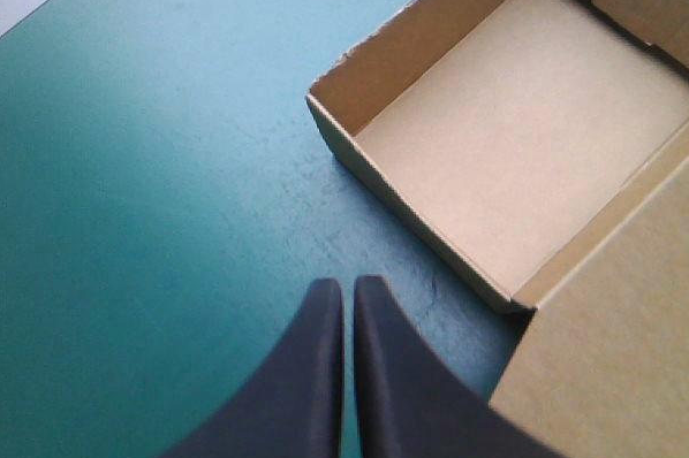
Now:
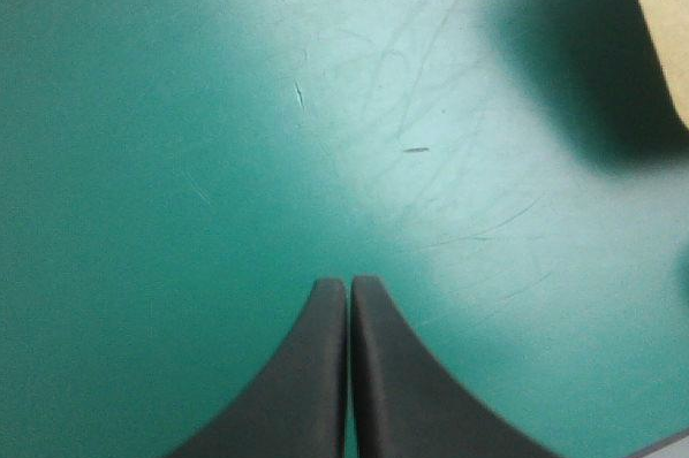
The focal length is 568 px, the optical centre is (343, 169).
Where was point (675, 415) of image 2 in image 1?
out of view
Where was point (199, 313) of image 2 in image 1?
out of view
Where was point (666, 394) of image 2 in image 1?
out of view
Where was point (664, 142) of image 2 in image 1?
out of view
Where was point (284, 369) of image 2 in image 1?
on the gripper
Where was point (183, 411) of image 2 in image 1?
out of view
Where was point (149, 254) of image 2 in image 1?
out of view
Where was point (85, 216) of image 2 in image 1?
out of view
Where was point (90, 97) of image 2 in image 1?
out of view
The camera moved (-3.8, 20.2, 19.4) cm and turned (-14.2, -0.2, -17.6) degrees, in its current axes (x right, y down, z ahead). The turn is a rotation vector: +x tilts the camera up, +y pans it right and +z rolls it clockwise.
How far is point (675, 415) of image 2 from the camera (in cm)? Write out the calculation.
Same point in image 1: out of view, so can't triangulate
Estimated depth ≈ 20.1 cm
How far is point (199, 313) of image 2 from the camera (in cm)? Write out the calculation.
Same point in image 1: out of view, so can't triangulate
Estimated depth ≈ 21.8 cm
